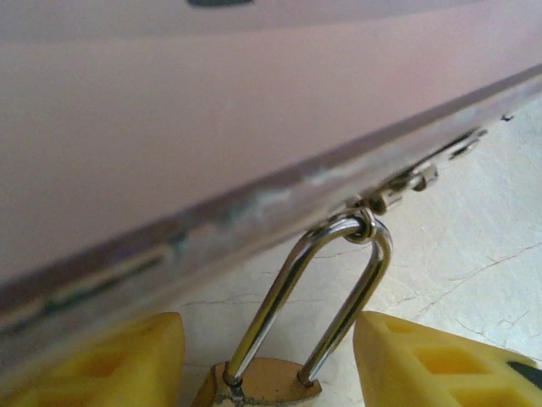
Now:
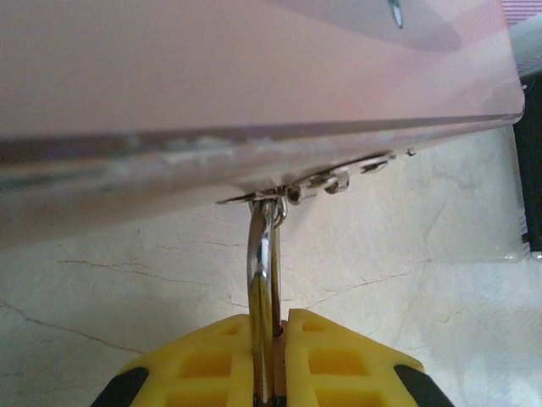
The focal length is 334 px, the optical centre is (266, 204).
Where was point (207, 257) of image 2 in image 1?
[313, 272]
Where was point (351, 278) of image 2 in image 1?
[476, 261]
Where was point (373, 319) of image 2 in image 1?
[517, 302]
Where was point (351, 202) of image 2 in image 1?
[452, 178]
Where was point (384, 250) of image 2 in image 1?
[508, 221]
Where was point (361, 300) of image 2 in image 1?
[495, 283]
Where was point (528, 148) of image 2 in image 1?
out of view
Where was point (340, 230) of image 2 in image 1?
[447, 211]
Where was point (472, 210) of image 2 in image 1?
out of view
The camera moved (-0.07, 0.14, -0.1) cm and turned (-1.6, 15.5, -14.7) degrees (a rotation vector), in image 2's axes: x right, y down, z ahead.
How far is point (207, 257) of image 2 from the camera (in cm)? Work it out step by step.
In image 1: (313, 272)
Lens distortion: small
Corrected for the turn = (313, 272) rotated by (1.6, -15.5, 14.7) degrees = (205, 261)
Disparity in y = 261 - 257 = 4 px, too small to triangulate
Depth by eye ~ 12.2 cm
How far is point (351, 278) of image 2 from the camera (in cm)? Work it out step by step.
In image 1: (476, 261)
Lens distortion: small
Corrected for the turn = (476, 261) rotated by (1.6, -15.5, 14.7) degrees = (349, 280)
Disparity in x = 349 - 351 = -2 px, too small to triangulate
Depth by eye ~ 18.3 cm
